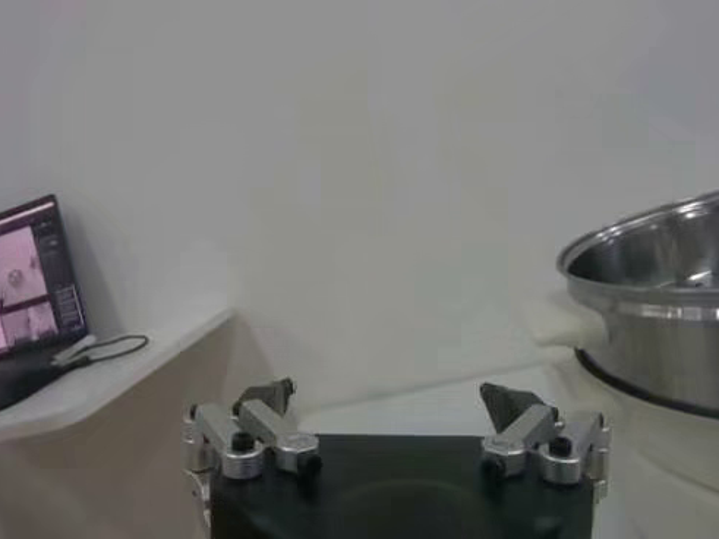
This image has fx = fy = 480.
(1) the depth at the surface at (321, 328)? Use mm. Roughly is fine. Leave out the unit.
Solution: 768
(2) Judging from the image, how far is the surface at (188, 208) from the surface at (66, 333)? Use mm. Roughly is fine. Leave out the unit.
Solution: 296
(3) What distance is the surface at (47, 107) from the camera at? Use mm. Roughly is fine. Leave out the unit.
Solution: 798
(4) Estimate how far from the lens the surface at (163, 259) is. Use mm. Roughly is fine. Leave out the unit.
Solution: 803
